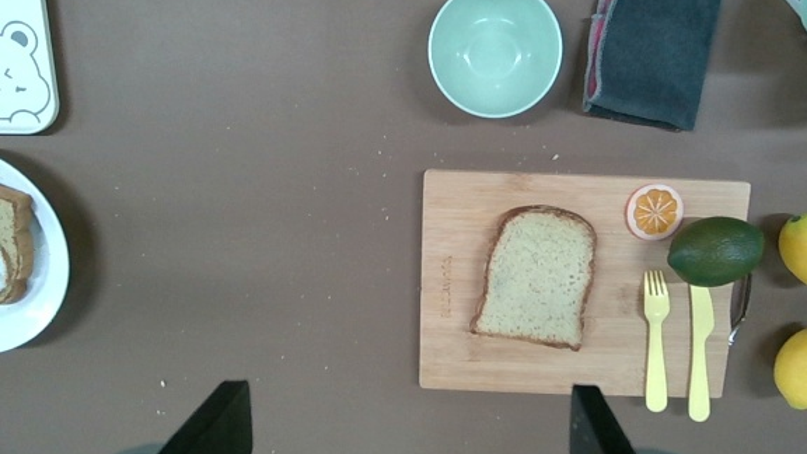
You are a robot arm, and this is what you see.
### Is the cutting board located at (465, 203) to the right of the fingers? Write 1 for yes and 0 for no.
1

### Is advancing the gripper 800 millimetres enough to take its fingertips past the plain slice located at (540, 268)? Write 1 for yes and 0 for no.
1

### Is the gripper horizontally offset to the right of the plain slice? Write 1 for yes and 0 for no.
0

